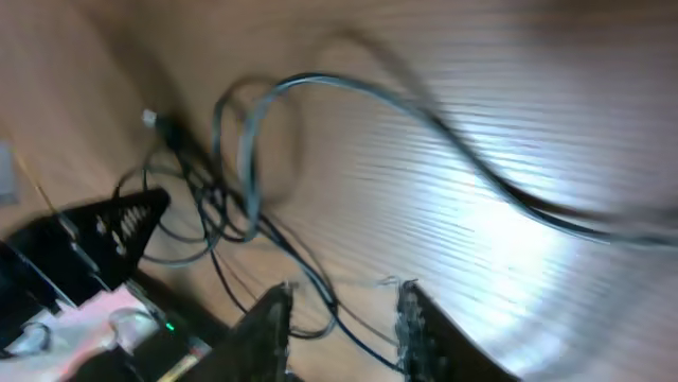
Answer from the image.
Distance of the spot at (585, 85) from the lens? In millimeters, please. 119 mm
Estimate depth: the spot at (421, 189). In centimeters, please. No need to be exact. 18 cm
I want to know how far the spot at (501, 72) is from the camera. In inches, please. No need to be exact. 5 in
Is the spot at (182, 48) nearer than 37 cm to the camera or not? Yes
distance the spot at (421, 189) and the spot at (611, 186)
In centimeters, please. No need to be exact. 8 cm
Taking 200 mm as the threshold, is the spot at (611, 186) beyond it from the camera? No
